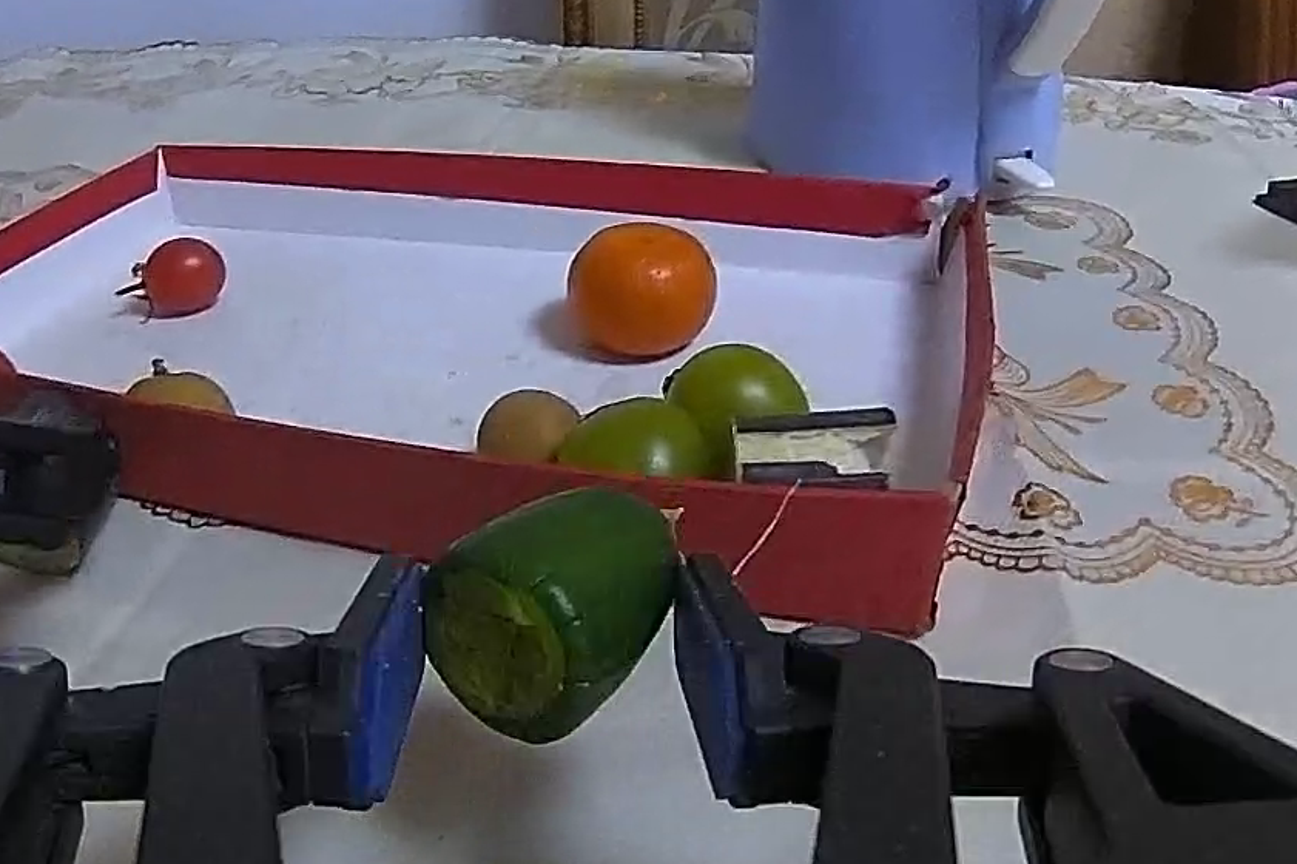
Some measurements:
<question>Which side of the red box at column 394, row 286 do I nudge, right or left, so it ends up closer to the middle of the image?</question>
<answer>left</answer>
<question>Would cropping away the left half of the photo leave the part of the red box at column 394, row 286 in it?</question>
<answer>no</answer>
